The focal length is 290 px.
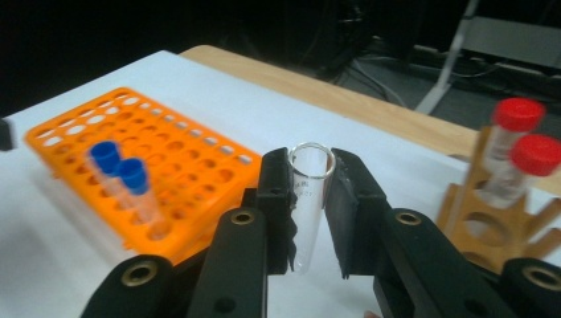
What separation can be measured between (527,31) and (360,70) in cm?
78.1

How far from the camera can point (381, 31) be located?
6.021 feet

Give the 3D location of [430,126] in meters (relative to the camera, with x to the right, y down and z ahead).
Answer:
(0.208, -0.044, 0.395)

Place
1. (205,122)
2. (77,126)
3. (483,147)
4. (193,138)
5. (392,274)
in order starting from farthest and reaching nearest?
(205,122) → (77,126) → (193,138) → (483,147) → (392,274)

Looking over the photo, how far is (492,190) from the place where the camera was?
170 millimetres

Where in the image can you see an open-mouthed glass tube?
(307, 199)

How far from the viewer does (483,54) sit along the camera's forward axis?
1.71 meters

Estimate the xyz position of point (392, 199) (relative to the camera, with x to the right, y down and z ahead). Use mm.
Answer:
(111, 40, 284)

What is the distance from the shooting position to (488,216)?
16.7cm

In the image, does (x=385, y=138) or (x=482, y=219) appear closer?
(x=482, y=219)

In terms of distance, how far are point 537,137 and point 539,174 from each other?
20 mm

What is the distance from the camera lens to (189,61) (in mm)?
522

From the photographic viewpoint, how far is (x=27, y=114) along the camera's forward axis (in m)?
0.42

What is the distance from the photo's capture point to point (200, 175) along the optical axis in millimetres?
250

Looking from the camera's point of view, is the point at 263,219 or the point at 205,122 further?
the point at 205,122

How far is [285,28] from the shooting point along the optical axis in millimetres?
1476

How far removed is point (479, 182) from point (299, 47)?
4.833ft

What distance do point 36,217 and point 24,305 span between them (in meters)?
0.09
